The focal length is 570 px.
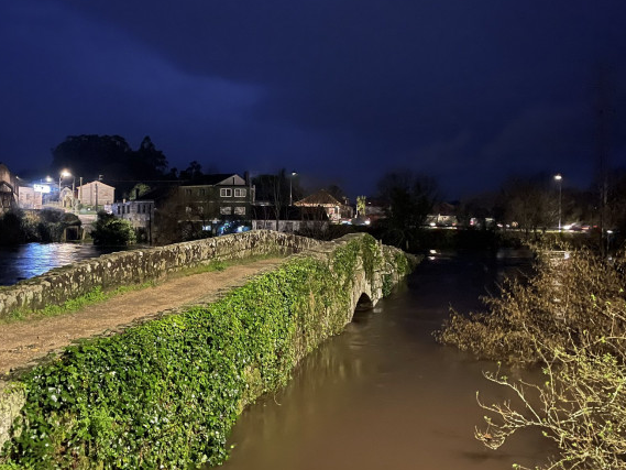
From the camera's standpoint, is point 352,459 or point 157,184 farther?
point 157,184

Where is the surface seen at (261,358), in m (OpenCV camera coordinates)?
(-0.87, 2.05, 9.61)

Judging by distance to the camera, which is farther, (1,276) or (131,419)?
(1,276)

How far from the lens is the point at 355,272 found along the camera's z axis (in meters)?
19.2

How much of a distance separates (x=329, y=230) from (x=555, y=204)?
92.6 ft

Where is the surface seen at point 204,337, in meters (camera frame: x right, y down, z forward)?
(-1.40, 1.31, 7.32)

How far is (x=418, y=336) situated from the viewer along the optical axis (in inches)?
686

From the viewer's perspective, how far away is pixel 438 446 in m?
8.90

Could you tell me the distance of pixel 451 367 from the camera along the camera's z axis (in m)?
13.7

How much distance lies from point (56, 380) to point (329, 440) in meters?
5.27

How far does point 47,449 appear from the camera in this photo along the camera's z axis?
177 inches

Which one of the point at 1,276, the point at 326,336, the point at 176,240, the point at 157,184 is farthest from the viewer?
the point at 157,184

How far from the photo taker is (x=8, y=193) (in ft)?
209

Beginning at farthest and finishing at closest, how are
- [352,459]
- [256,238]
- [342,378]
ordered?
1. [256,238]
2. [342,378]
3. [352,459]

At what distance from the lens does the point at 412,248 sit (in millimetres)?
53260

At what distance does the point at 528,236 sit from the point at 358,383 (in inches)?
1779

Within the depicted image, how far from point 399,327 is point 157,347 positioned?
13.5 metres

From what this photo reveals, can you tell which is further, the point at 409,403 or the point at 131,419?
the point at 409,403

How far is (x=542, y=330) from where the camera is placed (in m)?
13.9

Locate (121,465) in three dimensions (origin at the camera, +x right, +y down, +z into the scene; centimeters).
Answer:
(-180, 216, 537)

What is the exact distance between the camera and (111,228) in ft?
169

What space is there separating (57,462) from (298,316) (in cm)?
801

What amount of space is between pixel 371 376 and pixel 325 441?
154 inches
